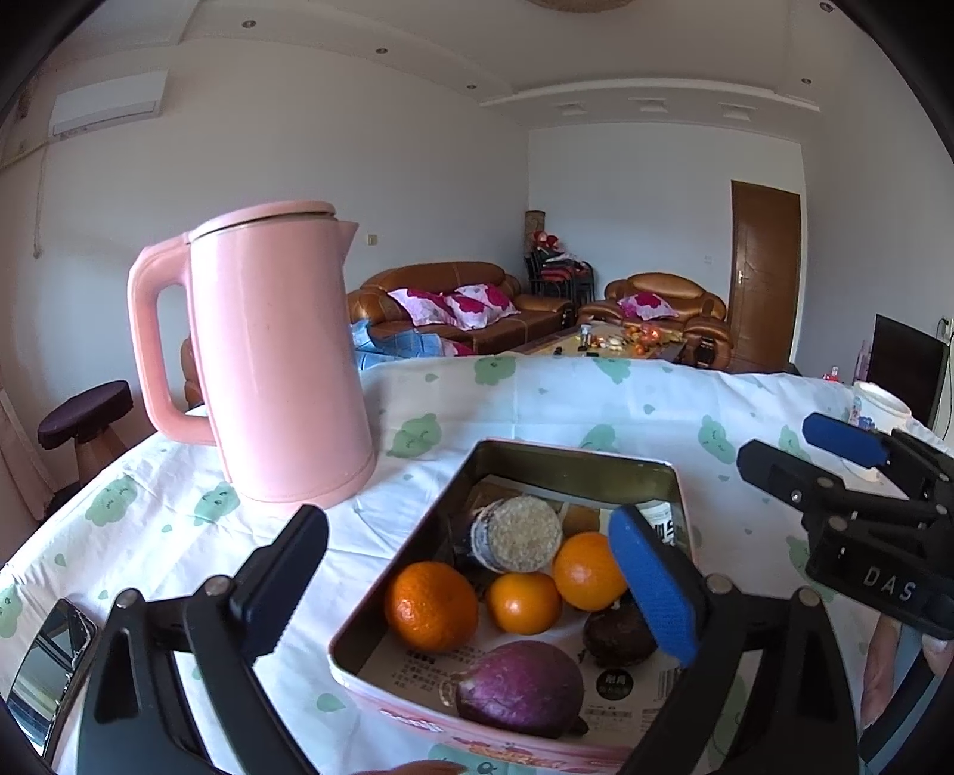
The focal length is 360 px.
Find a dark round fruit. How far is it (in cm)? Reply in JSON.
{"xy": [617, 635], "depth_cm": 13.4}
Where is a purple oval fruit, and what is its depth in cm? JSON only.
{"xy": [519, 685], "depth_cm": 9.8}
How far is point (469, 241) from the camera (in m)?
3.515
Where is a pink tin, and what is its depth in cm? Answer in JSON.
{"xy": [674, 477], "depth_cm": 22.1}
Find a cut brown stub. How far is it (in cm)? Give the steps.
Pixel: (519, 533)
Opposite edges: (468, 533), (563, 533)
Apparent span = 563 - 468 = 95 px
Real span ≈ 4.6 cm
Distance from the camera = focal length · real span / apparent span = 360 · 4.6 / 95 = 17.4 cm
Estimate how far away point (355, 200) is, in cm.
241.3
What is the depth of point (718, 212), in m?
2.922
